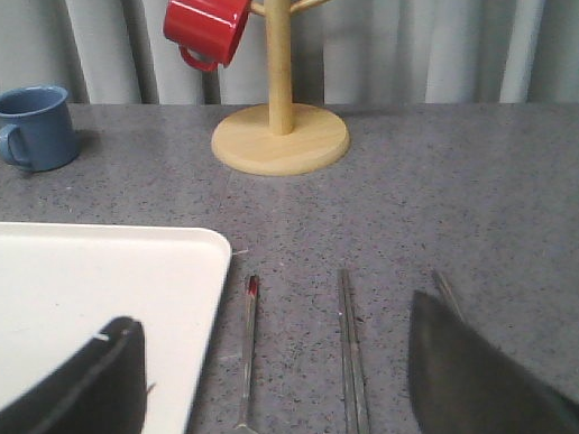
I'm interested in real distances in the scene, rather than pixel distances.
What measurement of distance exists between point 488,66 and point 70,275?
51.8cm

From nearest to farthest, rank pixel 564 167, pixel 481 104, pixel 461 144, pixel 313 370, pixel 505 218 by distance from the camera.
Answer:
pixel 313 370 < pixel 505 218 < pixel 564 167 < pixel 461 144 < pixel 481 104

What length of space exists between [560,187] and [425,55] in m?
0.230

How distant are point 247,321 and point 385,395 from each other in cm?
10.4

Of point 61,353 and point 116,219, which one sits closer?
point 61,353

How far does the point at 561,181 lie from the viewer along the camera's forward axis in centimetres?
51.5

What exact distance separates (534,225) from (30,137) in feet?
1.515

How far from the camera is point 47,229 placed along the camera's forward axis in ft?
1.502

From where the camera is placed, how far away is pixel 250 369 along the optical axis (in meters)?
0.349

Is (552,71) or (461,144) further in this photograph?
(552,71)

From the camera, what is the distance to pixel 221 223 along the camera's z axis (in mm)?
476

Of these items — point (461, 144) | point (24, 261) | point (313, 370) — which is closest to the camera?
point (313, 370)

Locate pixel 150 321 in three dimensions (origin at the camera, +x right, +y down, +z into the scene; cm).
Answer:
(-9.6, 7.2, 38.4)

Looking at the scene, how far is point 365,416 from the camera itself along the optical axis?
322mm

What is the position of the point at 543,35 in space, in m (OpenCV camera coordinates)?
(0.289, -0.207, 0.639)

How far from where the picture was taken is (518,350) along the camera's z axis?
359 millimetres

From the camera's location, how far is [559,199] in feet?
1.615

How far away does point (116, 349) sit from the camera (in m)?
0.097

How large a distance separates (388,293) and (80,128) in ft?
1.378

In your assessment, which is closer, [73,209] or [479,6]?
[73,209]

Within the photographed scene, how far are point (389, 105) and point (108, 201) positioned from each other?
346 mm

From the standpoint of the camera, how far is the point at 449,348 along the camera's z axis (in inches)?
3.80

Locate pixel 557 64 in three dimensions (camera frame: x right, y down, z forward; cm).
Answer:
(31.3, -17.9, 66.1)
